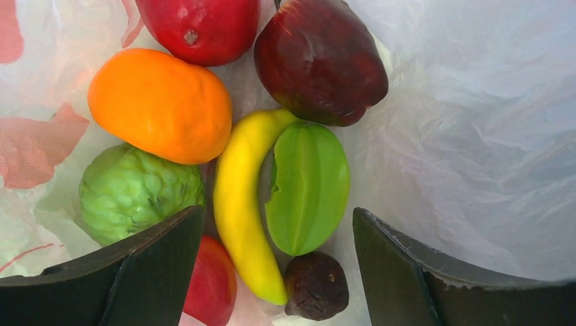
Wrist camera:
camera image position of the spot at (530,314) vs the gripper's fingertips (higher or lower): lower
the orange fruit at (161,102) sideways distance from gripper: 6 cm left
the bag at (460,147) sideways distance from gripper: 14 cm right
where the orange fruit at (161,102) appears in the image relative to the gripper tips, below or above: above
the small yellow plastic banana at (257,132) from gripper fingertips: 7 cm
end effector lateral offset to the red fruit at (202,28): 4 cm left
